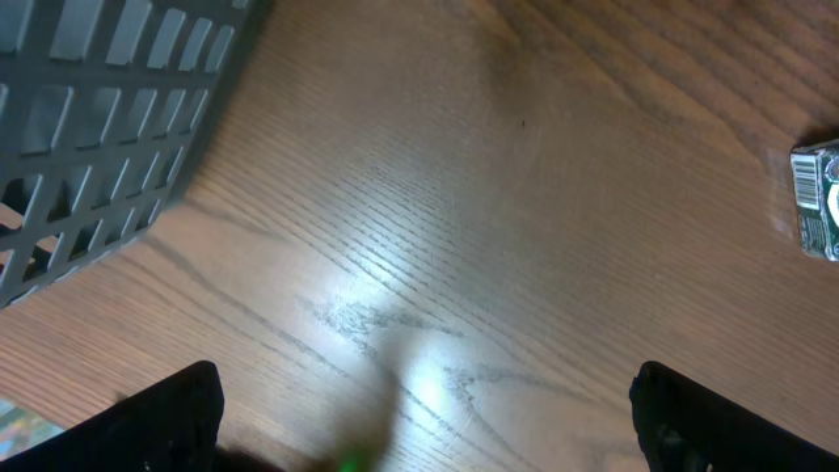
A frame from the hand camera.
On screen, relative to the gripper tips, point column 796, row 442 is lower.
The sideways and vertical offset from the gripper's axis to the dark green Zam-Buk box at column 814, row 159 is 21.5cm right and 0.9cm up.
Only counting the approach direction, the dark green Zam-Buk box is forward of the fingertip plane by 15.6cm.
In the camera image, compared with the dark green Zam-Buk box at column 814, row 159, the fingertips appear lower.
